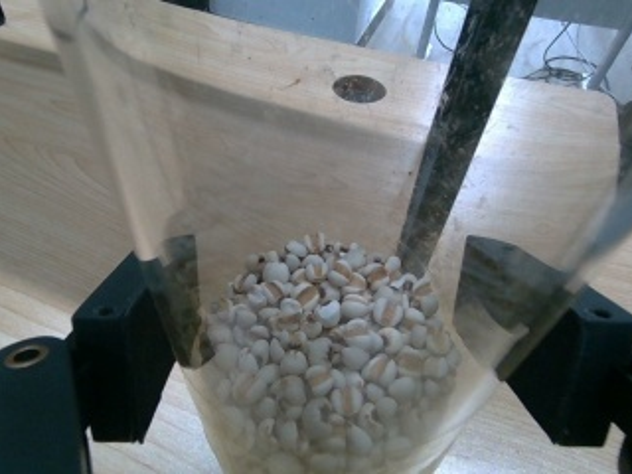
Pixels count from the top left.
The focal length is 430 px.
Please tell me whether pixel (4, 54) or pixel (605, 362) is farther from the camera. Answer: pixel (4, 54)
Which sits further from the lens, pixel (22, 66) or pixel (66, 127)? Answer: pixel (22, 66)
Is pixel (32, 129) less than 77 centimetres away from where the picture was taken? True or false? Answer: True
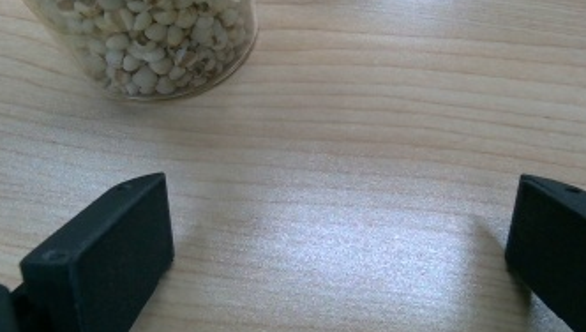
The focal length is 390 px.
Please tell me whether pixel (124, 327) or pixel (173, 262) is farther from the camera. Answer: pixel (173, 262)
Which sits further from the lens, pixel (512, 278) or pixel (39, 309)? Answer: pixel (512, 278)
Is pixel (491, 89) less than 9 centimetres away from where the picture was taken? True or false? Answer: False
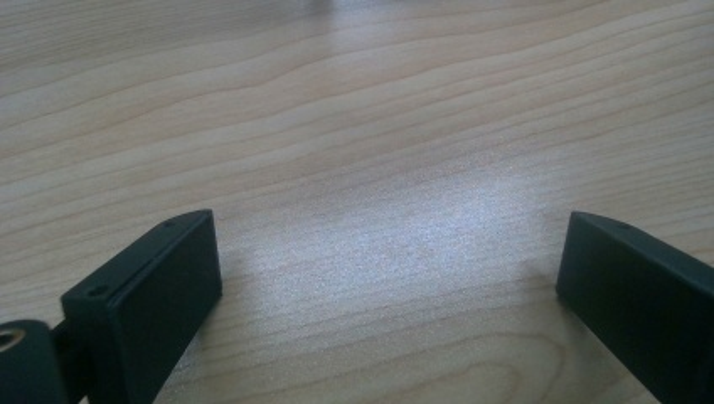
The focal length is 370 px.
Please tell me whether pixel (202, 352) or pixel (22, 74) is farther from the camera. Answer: pixel (22, 74)
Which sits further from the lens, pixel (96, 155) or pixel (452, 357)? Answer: pixel (96, 155)
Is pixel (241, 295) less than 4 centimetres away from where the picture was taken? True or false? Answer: False
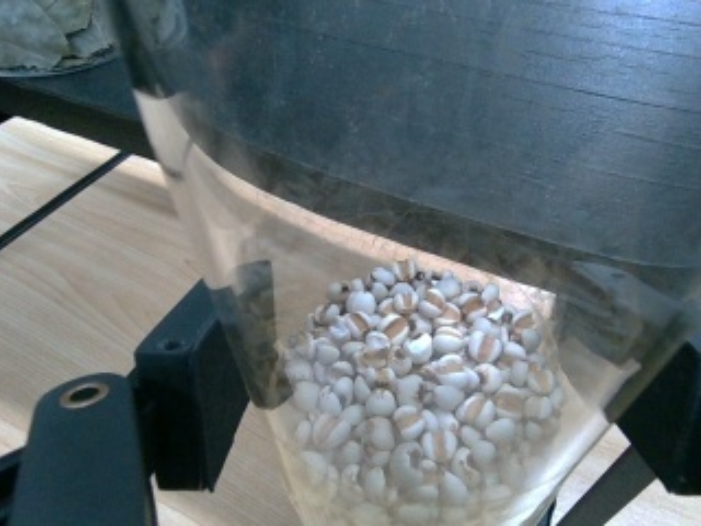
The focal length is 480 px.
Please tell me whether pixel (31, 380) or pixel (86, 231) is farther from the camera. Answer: pixel (86, 231)
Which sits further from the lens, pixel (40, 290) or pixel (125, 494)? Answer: pixel (40, 290)
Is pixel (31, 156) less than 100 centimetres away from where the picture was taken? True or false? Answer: True
